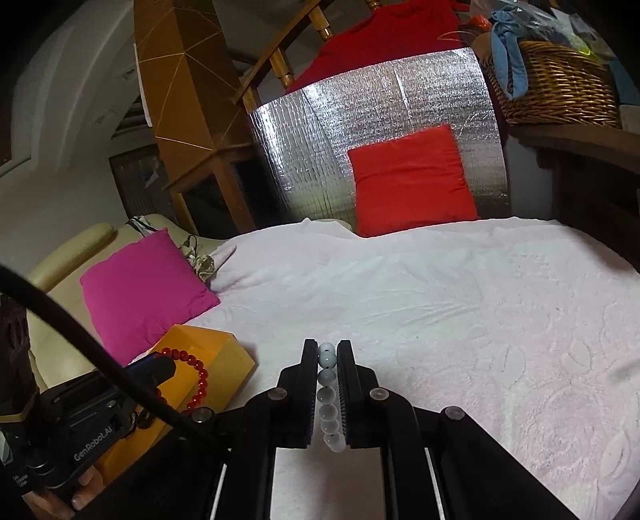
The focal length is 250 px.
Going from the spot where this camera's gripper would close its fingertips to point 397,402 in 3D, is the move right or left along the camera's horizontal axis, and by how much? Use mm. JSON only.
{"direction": "right", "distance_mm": 23}

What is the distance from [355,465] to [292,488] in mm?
66

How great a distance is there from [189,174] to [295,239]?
70.0 centimetres

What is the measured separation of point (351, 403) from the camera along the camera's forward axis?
76 millimetres

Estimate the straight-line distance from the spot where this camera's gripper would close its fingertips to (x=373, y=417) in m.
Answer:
0.059

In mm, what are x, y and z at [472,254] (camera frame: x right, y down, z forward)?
(288, -53, 415)

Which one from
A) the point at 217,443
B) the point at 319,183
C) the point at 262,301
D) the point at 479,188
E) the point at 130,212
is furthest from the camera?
the point at 130,212

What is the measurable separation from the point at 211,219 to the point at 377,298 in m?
0.969

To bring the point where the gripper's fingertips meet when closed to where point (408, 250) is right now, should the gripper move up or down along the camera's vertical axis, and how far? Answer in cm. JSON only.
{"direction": "up", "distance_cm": 10.6}

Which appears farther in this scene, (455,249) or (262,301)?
(262,301)

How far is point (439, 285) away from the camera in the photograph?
14.59 inches

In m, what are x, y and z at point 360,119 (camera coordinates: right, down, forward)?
(0.139, -0.627, 0.795)

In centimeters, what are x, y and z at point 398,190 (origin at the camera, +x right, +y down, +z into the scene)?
(24.2, -29.9, 73.6)

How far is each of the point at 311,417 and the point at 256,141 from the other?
1189 mm

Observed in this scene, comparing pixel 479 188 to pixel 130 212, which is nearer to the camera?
pixel 479 188

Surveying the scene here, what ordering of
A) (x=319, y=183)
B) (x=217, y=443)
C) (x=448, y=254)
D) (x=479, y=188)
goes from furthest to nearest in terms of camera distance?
(x=319, y=183) → (x=479, y=188) → (x=448, y=254) → (x=217, y=443)

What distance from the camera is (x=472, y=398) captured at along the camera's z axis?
7.64 inches

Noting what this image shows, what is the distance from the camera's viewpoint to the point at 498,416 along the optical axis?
16.4 cm

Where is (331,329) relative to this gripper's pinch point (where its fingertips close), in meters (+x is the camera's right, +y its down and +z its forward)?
(0.010, 0.035, 0.237)

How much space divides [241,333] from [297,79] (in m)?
1.008

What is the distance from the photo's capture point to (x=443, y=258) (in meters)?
0.439

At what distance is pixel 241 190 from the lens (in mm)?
967

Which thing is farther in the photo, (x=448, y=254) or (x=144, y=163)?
(x=144, y=163)

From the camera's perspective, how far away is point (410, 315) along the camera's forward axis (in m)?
0.333

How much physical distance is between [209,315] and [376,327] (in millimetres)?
445

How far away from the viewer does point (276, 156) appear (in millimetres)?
1004

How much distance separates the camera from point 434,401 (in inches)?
8.26
